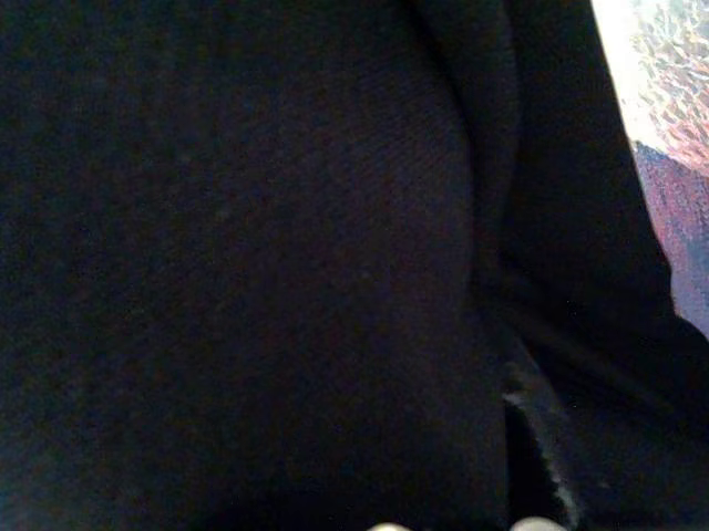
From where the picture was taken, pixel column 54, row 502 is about 0.064 m away.
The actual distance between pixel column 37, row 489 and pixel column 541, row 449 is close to 0.068 m.
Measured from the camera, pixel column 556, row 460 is 0.058 m away.
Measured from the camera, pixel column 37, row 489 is 0.061 m away.
